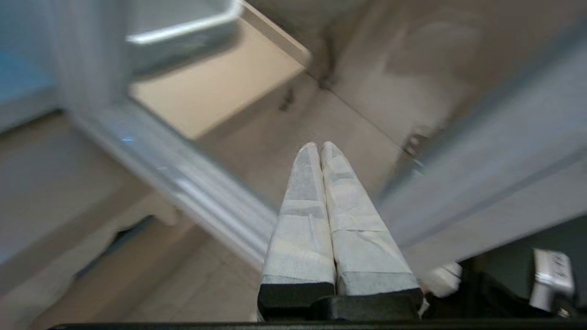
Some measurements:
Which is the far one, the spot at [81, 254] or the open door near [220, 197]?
the spot at [81, 254]
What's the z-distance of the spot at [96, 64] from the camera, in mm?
286 mm
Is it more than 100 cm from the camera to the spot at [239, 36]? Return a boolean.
false
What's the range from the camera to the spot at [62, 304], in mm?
661 mm
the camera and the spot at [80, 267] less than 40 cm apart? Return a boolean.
false
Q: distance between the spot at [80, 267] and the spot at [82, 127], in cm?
46.8 cm
